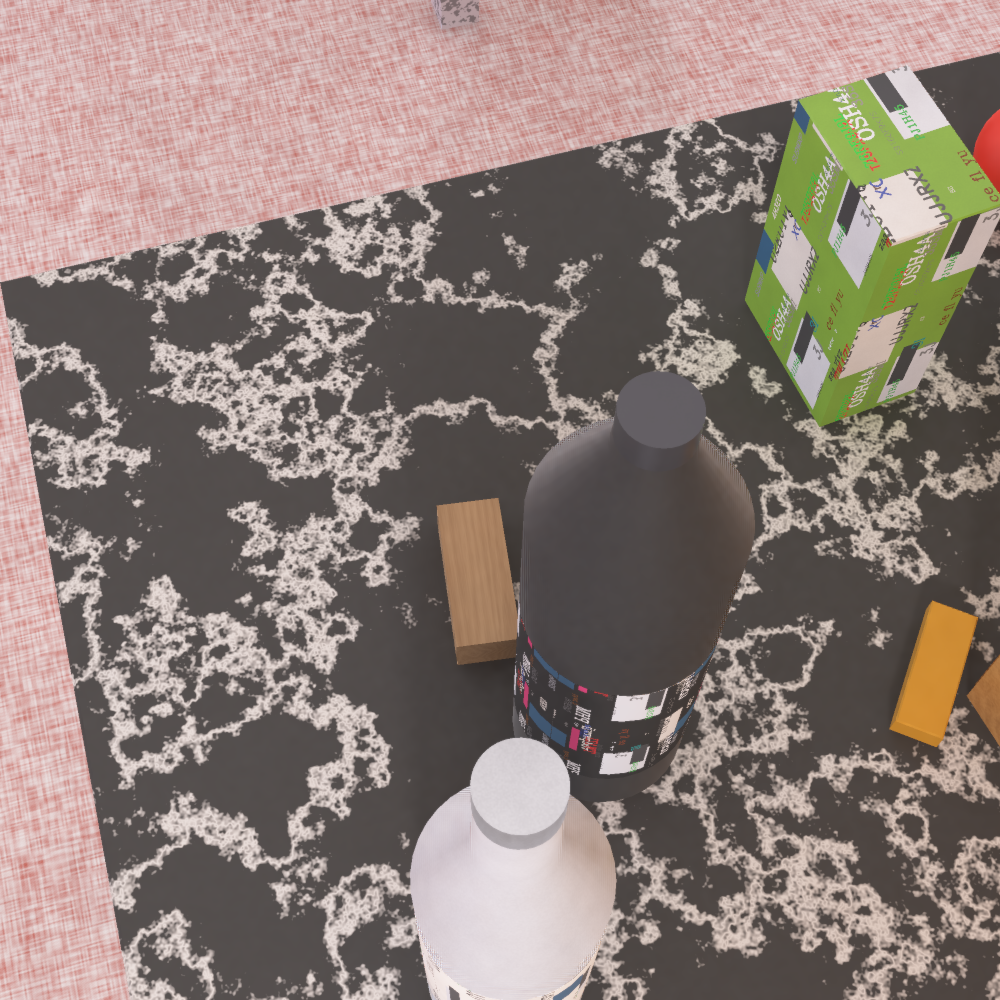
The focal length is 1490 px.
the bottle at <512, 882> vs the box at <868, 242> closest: bottle
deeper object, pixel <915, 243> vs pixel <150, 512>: pixel <150, 512>
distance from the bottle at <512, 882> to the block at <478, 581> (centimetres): 30
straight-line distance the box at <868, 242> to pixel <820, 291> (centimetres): 7
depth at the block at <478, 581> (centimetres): 78
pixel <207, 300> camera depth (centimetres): 89
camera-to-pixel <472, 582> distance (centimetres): 78
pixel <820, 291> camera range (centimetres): 79
